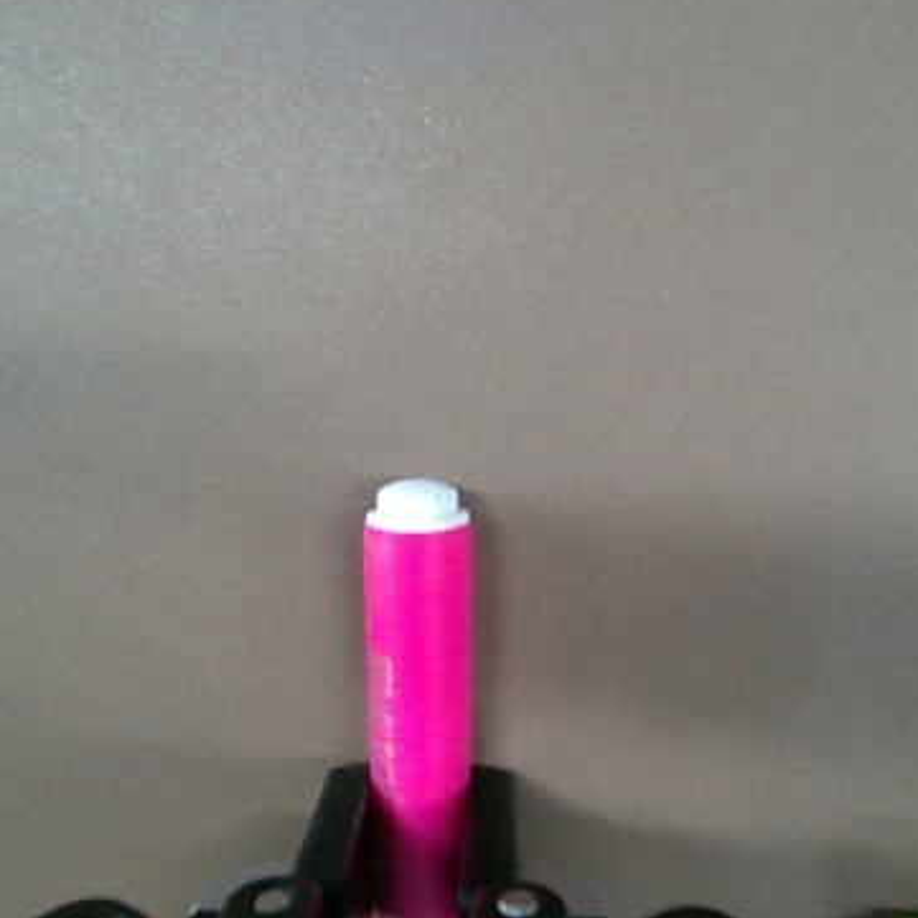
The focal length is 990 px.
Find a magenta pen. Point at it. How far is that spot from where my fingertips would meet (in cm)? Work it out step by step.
Where the fingertips would meet: at (427, 835), depth ≈ 16.4 cm
Magenta pen: at (420, 537), depth ≈ 13.7 cm
Ahead = object depth - fingertip depth = 13.7 - 16.4 = -2.7 cm
Right of the fingertips ≈ 0.1 cm
Down from the fingertips ≈ -5.1 cm
Total distance = sqrt(ahead^2 + right^2 + down^2) = sqrt((-2.7)^2 + 0.1^2 + (-5.1)^2) = 5.8 cm
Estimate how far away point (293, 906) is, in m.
0.117
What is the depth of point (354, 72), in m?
0.146
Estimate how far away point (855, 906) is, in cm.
15.6
